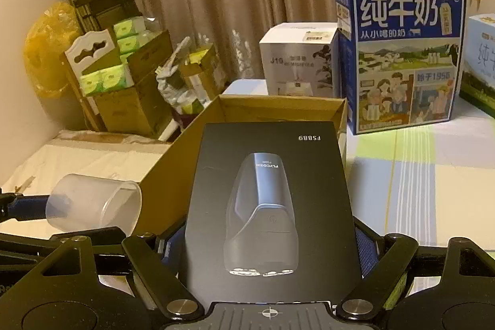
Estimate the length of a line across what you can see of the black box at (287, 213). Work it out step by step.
Actual size ≈ 6.8 cm
Endpoints: (188, 215), (351, 212)
Size in the image = sqrt((351 - 188)^2 + (215 - 212)^2) = 163 px
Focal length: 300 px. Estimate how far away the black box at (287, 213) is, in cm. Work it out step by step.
Depth = focal length * actual size / size in the image = 300 * 6.8 / 163 = 12.5 cm
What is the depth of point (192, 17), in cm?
163.5
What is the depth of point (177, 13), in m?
1.64
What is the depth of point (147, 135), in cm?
124.5
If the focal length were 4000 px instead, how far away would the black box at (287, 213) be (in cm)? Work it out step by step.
Depth = focal length * actual size / size in the image = 4000 * 6.8 / 163 = 166.9 cm
